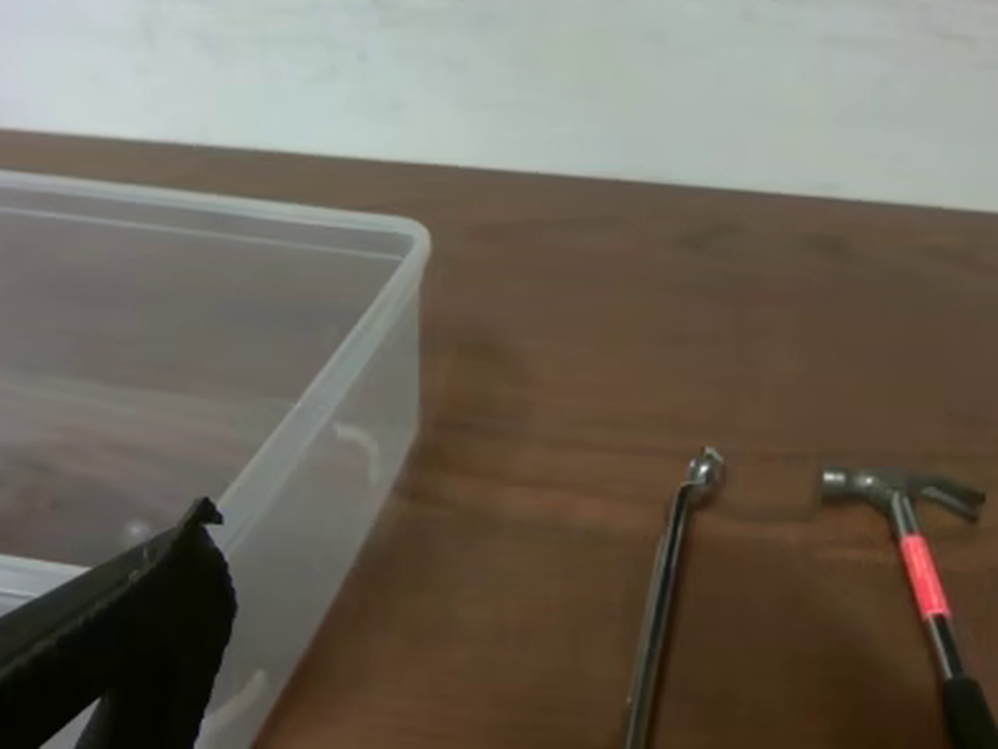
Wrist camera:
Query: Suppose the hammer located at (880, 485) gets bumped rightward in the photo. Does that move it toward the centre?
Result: no
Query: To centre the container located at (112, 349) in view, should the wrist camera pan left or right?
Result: left
